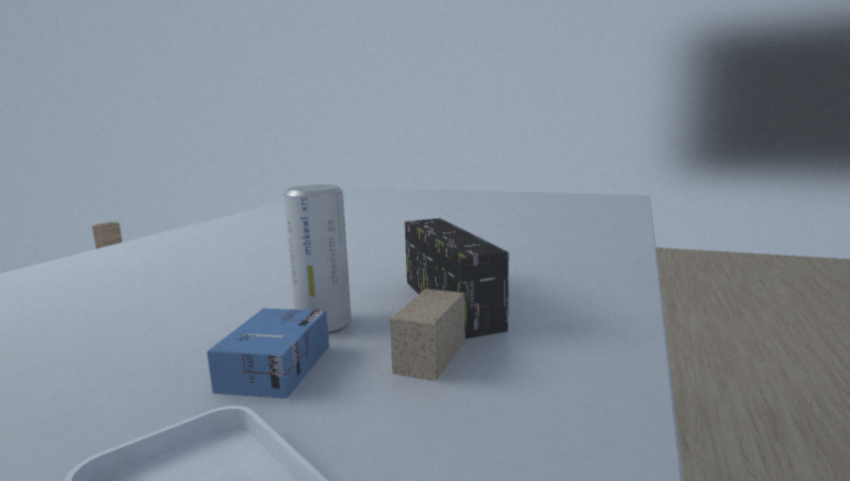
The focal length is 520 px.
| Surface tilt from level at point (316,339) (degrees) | 90 |
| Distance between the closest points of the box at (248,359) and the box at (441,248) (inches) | 4.5 |
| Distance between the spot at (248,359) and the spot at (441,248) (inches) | 7.9 |
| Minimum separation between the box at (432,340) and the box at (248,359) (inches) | 2.6 |
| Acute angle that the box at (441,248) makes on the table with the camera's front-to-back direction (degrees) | 18 |
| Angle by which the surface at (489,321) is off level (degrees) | 90 |
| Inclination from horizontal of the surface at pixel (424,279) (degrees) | 90 |
